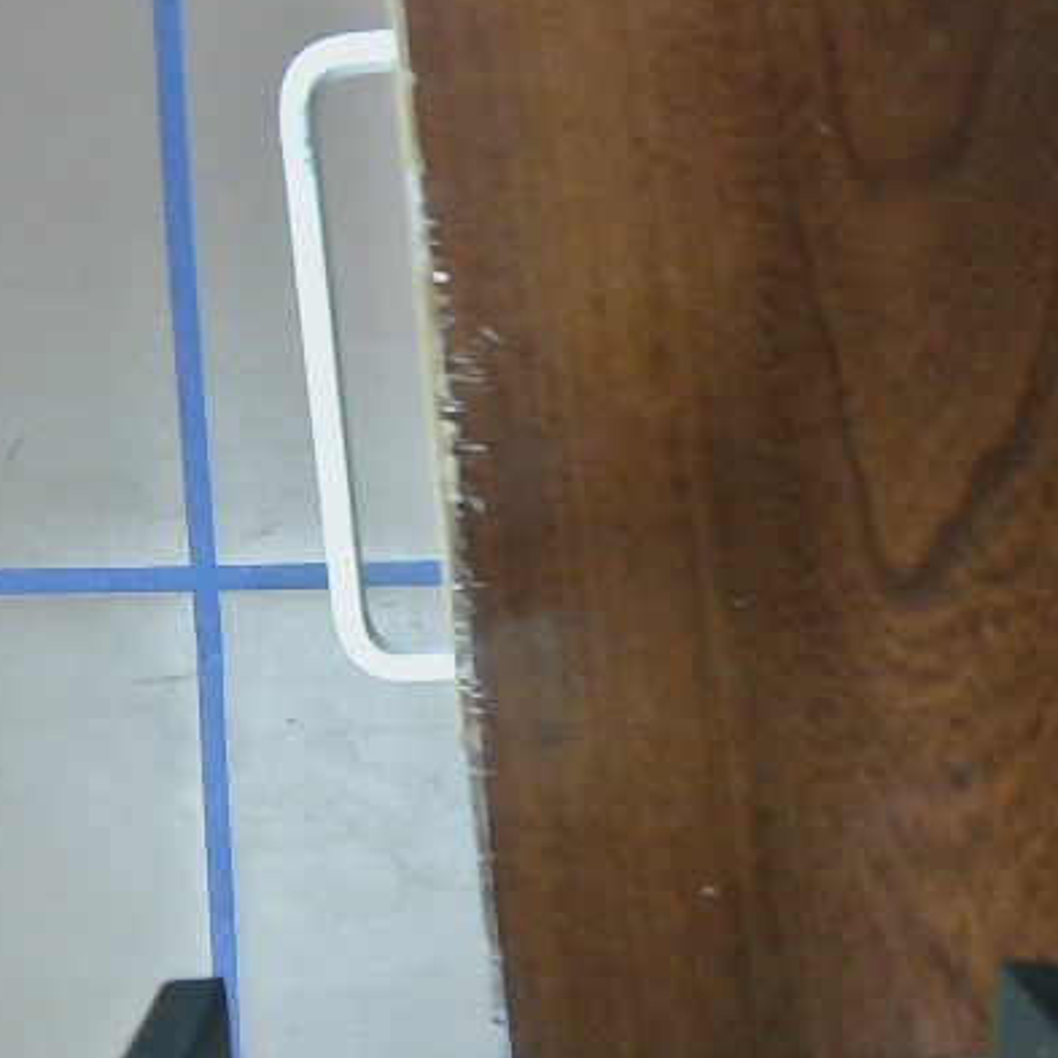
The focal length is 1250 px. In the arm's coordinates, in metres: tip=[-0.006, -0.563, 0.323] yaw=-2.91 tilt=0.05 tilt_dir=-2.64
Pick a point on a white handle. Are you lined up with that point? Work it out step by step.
White handle: pixel (345, 55)
Going straight down, the gripper lands at: (539, 750)
Offset right in the image ≈ -0.055 m
Offset up in the image ≈ 0.213 m
Image right, in the arm's axes = (cos(yaw), sin(yaw)) = (cos(-2.91), sin(-2.91)) = (-0.973, -0.230)
Image up, in the arm's axes = (-sin(yaw), cos(yaw)) = (0.230, -0.973)
Move = offset right × image right + offset up × image up = -0.055 × (-0.973, -0.230) + 0.213 × (0.230, -0.973) = (0.103, -0.195) m
Target = tip + move = (-0.006, -0.563) + (0.103, -0.195) = (0.097, -0.758) m
Length of the move = √(0.103² + (-0.195)²) = 0.221 m
Lined up (within 0.02 m)? 0.221 ≥ 0.02, so no
